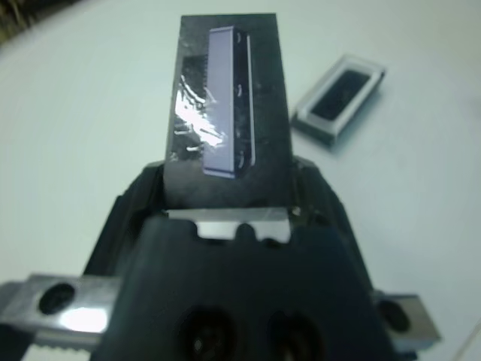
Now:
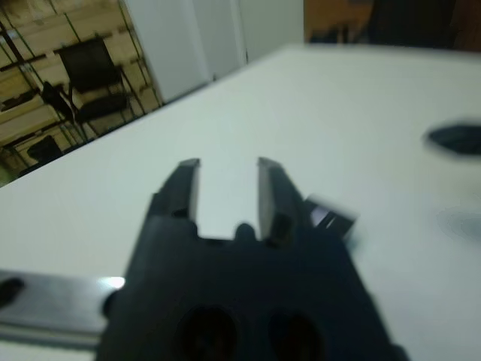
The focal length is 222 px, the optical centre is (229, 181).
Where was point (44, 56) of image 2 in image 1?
out of view
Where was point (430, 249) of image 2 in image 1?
[449, 104]
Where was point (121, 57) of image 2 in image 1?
out of view
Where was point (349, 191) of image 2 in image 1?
[377, 58]
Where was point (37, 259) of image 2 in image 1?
[45, 133]
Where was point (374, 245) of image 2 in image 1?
[402, 101]
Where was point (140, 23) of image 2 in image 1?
out of view
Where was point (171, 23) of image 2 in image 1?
out of view
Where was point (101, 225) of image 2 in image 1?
[110, 97]
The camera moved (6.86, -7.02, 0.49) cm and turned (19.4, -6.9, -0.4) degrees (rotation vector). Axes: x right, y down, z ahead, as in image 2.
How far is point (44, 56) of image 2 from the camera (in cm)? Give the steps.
In image 1: out of view, so can't triangulate
Estimated depth ≈ 208.4 cm
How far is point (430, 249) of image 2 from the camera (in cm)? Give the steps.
In image 1: (449, 104)
Lens distortion: too large to triangulate
Estimated depth ≈ 20.9 cm
